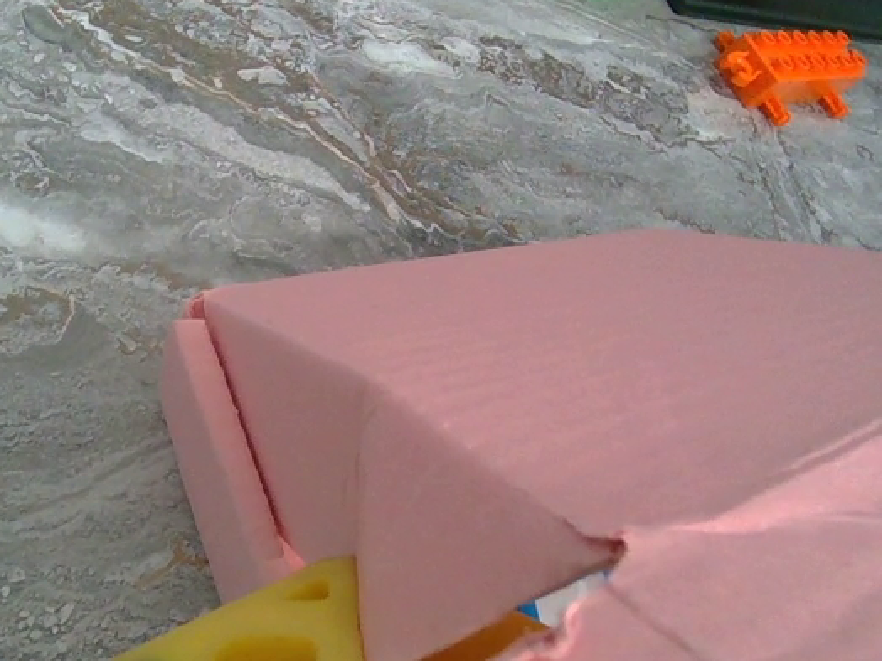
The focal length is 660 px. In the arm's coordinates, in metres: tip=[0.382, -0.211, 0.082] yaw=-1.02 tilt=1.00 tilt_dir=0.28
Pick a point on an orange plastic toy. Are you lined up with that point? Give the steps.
Orange plastic toy: at (771, 69)
Spot straight below the gripper: (360, 604)
Offset right in the image ~ 0.237 m
Offset up in the image ~ 0.267 m
Image right, in the arm's axes = (cos(yaw), sin(yaw)) = (cos(-1.02), sin(-1.02)) = (0.523, -0.852)
Image up, in the arm's axes = (-sin(yaw), cos(yaw)) = (0.852, 0.523)
Move = offset right * image right + offset up * image up = 0.237 * (0.523, -0.852) + 0.267 * (0.852, 0.523) = (0.351, -0.062) m
Target = tip + move = (0.382, -0.211) + (0.351, -0.062) = (0.733, -0.273) m
Length of the move = sqrt(0.351**2 + (-0.062)**2) = 0.356 m
Lined up (within 0.02 m)? 0.356 >= 0.02, so no
